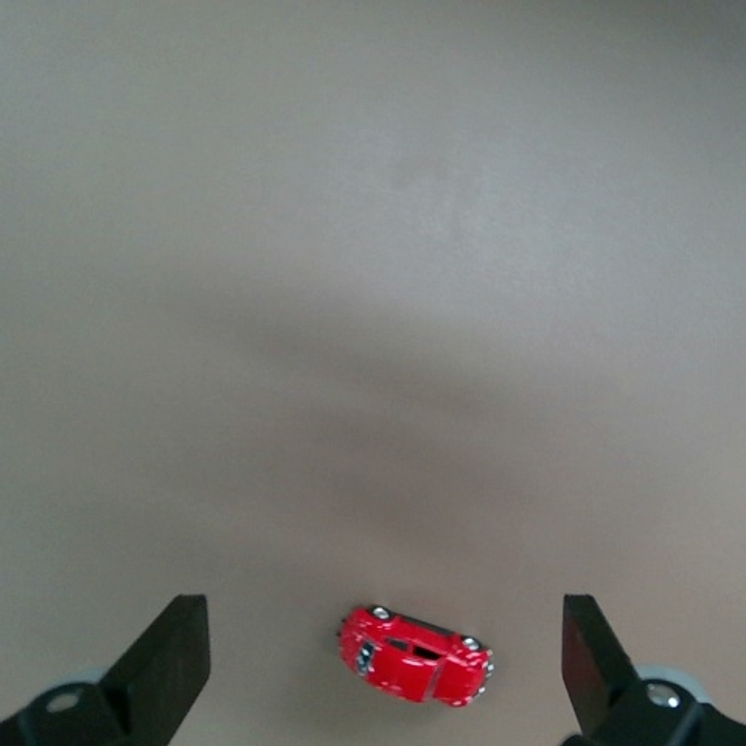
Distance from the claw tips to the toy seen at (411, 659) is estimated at 266mm.
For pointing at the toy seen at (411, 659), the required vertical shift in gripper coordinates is down.
